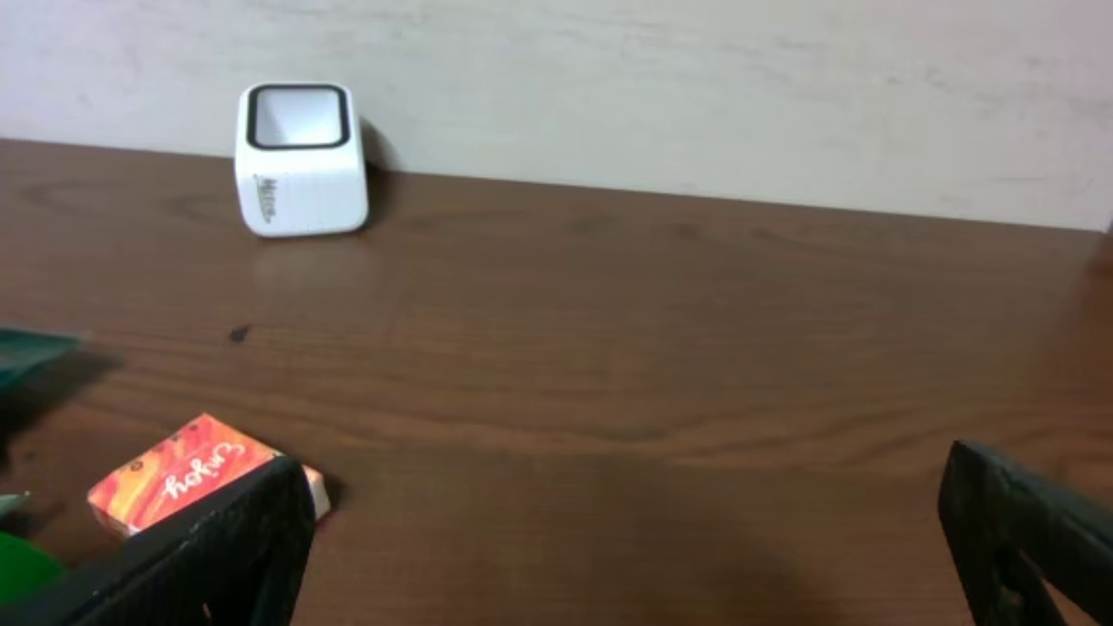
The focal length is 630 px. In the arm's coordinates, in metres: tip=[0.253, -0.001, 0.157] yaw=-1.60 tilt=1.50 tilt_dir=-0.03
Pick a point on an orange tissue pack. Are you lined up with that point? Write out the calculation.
Orange tissue pack: at (207, 455)
Spot straight below the gripper: below the image
Gap right in the image ≈ -0.162 m
Gap up in the image ≈ 0.125 m
Image right, in the arm's axes = (cos(yaw), sin(yaw)) = (cos(-1.60), sin(-1.60)) = (-0.029, -1.000)
Image up, in the arm's axes = (-sin(yaw), cos(yaw)) = (1.000, -0.029)
Move = gap right × image right + gap up × image up = -0.162 × (-0.029, -1.000) + 0.125 × (1.000, -0.029) = (0.130, 0.158) m
New position = tip + move = (0.253, -0.001) + (0.130, 0.158) = (0.383, 0.157) m
Distance to move = √(0.130² + 0.158²) = 0.205 m
Lined up (within 0.02 m)? 0.205 ≥ 0.02, so no
